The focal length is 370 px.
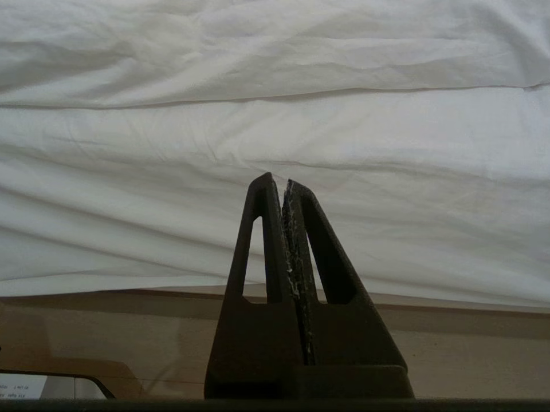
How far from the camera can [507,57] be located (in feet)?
1.160

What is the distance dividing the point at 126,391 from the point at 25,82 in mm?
594

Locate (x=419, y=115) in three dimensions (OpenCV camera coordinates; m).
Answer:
(0.132, -0.084, 0.349)

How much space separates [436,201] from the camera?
37.0cm

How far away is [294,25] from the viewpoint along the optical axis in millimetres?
334

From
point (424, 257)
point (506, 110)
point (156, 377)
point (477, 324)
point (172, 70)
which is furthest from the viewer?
point (477, 324)

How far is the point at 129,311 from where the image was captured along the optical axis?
783 mm

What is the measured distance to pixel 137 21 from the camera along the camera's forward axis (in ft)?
1.040

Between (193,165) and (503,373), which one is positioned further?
(503,373)

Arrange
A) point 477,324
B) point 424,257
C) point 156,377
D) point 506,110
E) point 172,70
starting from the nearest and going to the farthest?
1. point 172,70
2. point 506,110
3. point 424,257
4. point 156,377
5. point 477,324

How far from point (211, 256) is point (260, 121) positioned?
6.87 inches

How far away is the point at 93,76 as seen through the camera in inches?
12.79

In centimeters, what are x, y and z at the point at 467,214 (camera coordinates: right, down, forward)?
(19.2, 0.8, 38.0)

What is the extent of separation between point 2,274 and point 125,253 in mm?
184

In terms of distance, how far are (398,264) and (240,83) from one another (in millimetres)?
259

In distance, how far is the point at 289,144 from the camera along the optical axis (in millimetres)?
340

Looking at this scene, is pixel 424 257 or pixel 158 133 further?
pixel 424 257

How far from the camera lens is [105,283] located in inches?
19.03

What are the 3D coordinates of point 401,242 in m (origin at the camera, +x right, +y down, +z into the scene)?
(0.135, 0.040, 0.405)

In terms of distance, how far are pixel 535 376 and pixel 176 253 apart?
77.0cm

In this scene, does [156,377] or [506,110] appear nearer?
[506,110]

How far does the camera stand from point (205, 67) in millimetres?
337

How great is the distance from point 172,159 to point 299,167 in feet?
0.387
